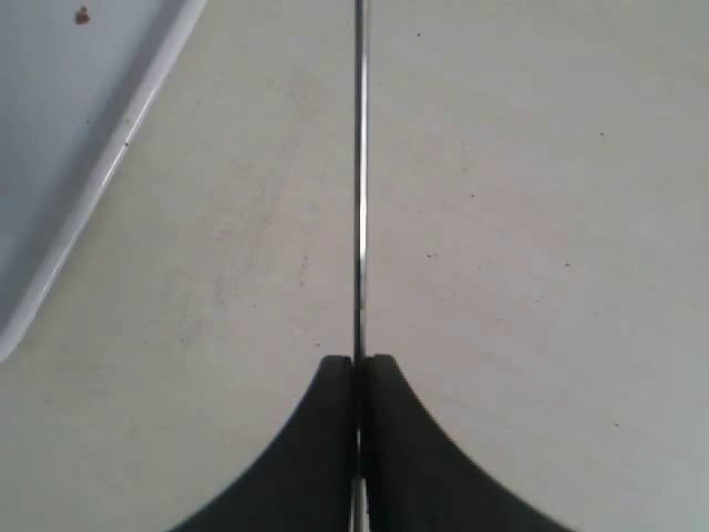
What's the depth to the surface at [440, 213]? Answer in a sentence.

It's roughly 20.3 centimeters from the lens.

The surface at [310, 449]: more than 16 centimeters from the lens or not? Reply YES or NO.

NO

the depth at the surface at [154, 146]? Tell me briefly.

20.9 centimeters, roughly.

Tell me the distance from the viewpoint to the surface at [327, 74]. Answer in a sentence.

I'd estimate 21.0 centimeters.

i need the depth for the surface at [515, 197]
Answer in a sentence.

It's 20.2 centimeters away.

